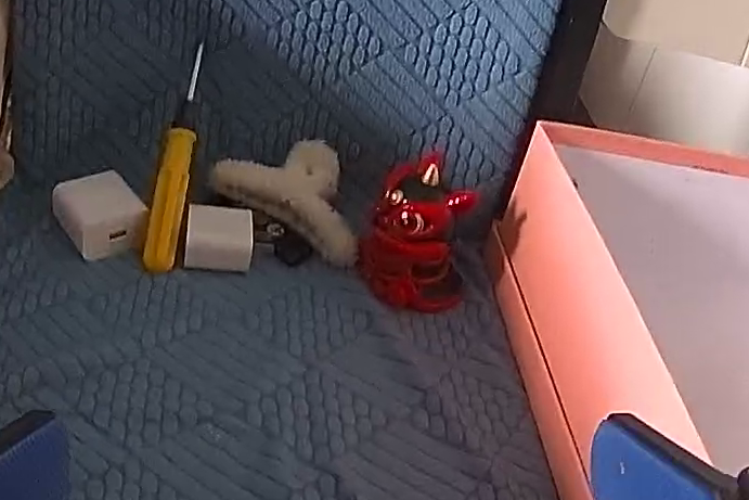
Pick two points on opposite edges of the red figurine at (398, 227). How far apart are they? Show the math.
True span ≈ 5.4 cm
Edge pixels: (368, 222), (455, 237)
Span in pixels = sqrt((455 - 368)^2 + (237 - 222)^2) = 88 px
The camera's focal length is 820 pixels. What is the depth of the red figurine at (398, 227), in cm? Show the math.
Depth = focal length * true span / span in pixels = 820 * 5.4 / 88 = 50.3 cm
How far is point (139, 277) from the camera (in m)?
0.49
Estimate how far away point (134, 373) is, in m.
0.43
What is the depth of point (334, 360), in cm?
47.2
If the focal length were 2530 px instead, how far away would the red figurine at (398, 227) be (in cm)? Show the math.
Depth = focal length * true span / span in pixels = 2530 * 5.4 / 88 = 155.2 cm
